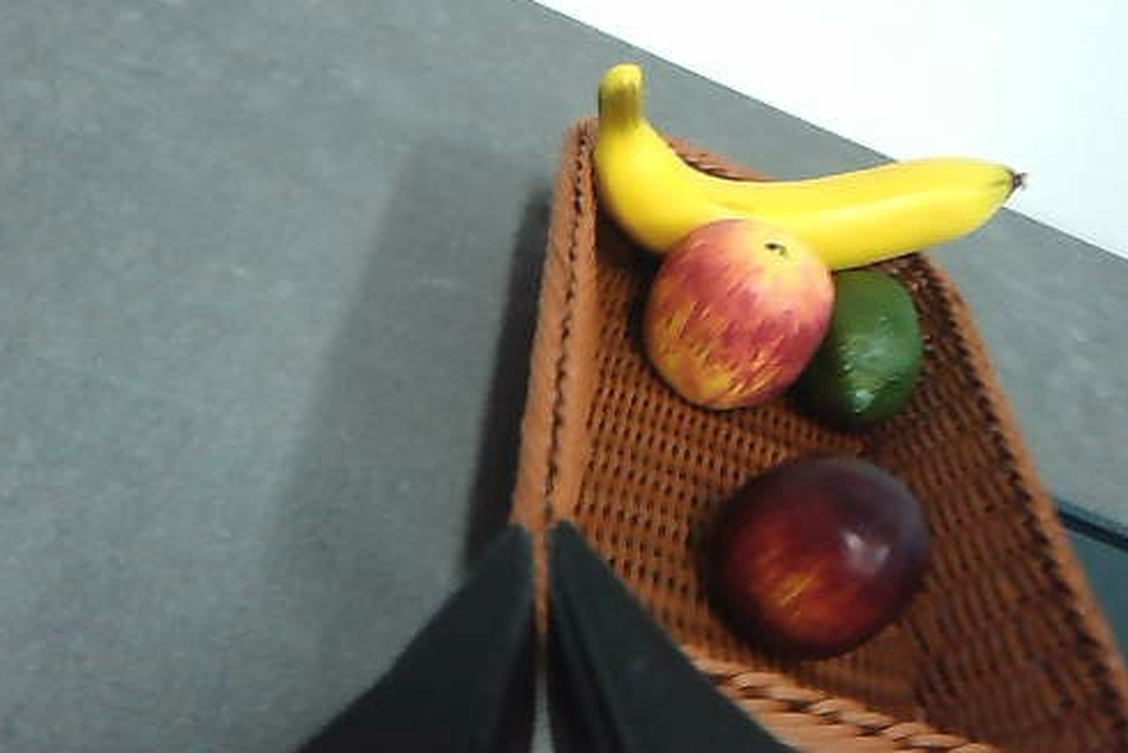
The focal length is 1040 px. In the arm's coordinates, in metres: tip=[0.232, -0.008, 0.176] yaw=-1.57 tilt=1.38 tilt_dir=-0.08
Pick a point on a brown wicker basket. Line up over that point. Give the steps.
Brown wicker basket: at (984, 719)
Spot straight below the gripper: below the picture
Error right in the picture ≈ 0.202 m
Error up in the picture ≈ 0.121 m
Picture right, in the arm's axes = (cos(yaw), sin(yaw)) = (cos(-1.57), sin(-1.57)) = (0.001, -1.000)
Picture up, in the arm's axes = (-sin(yaw), cos(yaw)) = (1.000, 0.001)
Move = error right · picture right + error up · picture up = 0.202 · (0.001, -1.000) + 0.121 · (1.000, 0.001) = (0.121, -0.202) m
Goal = tip + move = (0.232, -0.008) + (0.121, -0.202) = (0.353, -0.210) m
Distance to move = √(0.121² + (-0.202)²) = 0.235 m
Lined up before the move (within 0.02 m)? 0.235 ≥ 0.02, so no
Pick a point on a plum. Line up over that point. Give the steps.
Plum: at (822, 551)
Spot straight below the gripper: below the picture
Error right in the picture ≈ 0.127 m
Error up in the picture ≈ 0.134 m
Picture right, in the arm's axes = (cos(yaw), sin(yaw)) = (cos(-1.57), sin(-1.57)) = (0.001, -1.000)
Picture up, in the arm's axes = (-sin(yaw), cos(yaw)) = (1.000, 0.001)
Move = error right · picture right + error up · picture up = 0.127 · (0.001, -1.000) + 0.134 · (1.000, 0.001) = (0.134, -0.127) m
Goal = tip + move = (0.232, -0.008) + (0.134, -0.127) = (0.366, -0.135) m
Distance to move = √(0.134² + (-0.127)²) = 0.185 m
Lined up before the move (within 0.02 m)? 0.185 ≥ 0.02, so no
